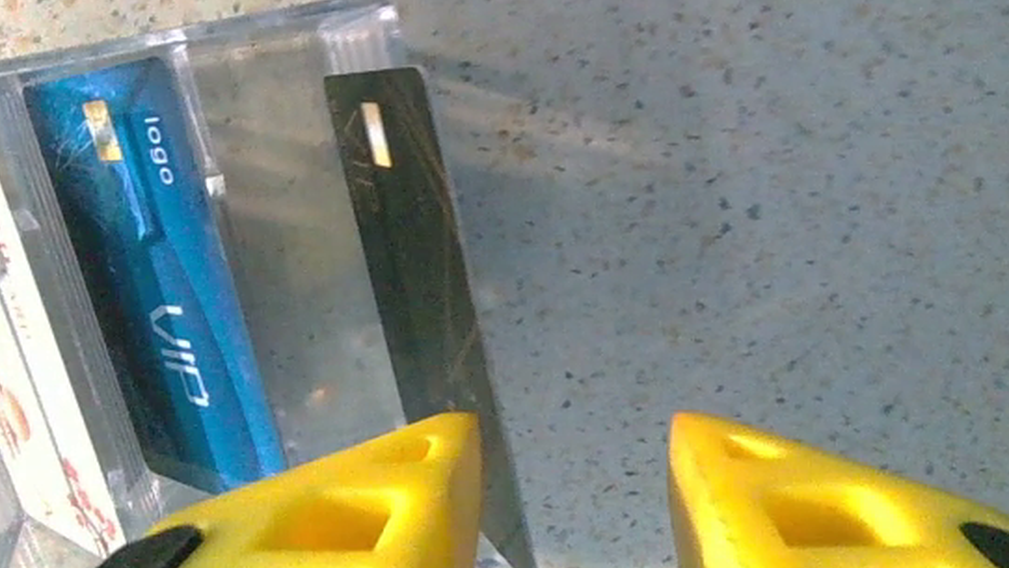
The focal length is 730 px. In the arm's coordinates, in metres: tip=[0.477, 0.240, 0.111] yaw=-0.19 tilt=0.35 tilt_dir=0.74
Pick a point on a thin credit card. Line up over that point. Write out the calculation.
Thin credit card: at (108, 125)
Spot straight below the gripper: (492, 249)
Offset right in the picture ≈ -0.069 m
Offset up in the picture ≈ 0.039 m
Picture right, in the arm's axes = (cos(yaw), sin(yaw)) = (cos(-0.19), sin(-0.19)) = (0.982, -0.189)
Picture up, in the arm's axes = (-sin(yaw), cos(yaw)) = (0.189, 0.982)
Move = offset right * picture right + offset up * picture up = -0.069 * (0.982, -0.189) + 0.039 * (0.189, 0.982) = (-0.060, 0.051) m
Goal = tip + move = (0.477, 0.240) + (-0.060, 0.051) = (0.417, 0.291) m
Length of the move = sqrt((-0.060)^2 + 0.051^2) = 0.079 m
Lined up to begin with (within 0.02 m)? 0.079 >= 0.02, so no
